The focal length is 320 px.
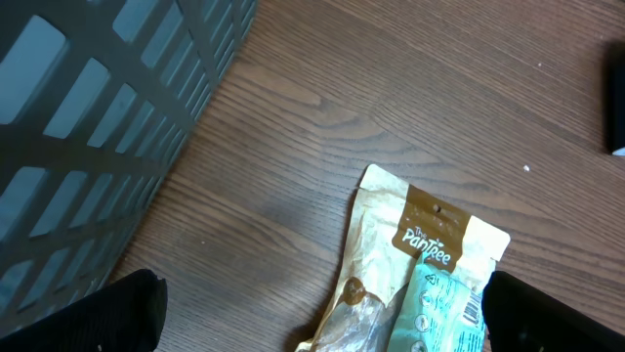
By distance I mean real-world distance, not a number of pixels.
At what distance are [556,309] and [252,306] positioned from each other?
0.25 m

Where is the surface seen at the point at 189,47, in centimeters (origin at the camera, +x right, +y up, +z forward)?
(-6.8, 7.1, 17.3)

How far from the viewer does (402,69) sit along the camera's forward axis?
0.31 m

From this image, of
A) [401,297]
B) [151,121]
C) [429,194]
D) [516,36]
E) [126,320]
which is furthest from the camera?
[516,36]

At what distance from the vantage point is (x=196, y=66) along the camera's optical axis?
198 mm

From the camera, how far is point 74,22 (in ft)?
0.30

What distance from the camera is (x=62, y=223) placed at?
14.5 centimetres

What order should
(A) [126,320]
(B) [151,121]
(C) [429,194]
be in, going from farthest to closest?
(C) [429,194] > (B) [151,121] > (A) [126,320]

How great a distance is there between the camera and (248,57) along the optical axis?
29.5 cm

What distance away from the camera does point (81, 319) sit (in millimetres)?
66

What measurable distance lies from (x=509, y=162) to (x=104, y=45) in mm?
342

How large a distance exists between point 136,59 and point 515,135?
13.26 inches

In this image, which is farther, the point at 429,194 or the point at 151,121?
the point at 429,194

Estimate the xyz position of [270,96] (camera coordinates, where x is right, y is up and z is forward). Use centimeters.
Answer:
(-4.1, 7.5, 29.4)

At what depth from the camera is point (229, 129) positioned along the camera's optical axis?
0.944ft

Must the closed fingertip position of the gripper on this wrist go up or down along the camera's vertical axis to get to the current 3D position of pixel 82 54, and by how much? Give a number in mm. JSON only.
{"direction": "up", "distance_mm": 73}

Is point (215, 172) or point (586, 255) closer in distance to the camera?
point (215, 172)

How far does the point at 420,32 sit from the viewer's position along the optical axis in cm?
31.6

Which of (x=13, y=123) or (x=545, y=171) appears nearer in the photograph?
(x=13, y=123)

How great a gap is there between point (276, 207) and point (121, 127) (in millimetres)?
158

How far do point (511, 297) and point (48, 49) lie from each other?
5.53 inches

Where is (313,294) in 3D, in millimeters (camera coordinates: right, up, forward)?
(-1, -106, 286)

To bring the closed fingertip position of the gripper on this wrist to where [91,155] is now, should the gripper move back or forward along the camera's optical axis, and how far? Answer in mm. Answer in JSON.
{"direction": "forward", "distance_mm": 42}

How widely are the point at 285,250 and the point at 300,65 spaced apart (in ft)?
0.57

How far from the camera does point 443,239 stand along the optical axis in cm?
29.1

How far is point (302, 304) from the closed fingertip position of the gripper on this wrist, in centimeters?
20.6

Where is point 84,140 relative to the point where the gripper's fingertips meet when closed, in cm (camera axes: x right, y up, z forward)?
(-9.1, 4.8, 3.1)
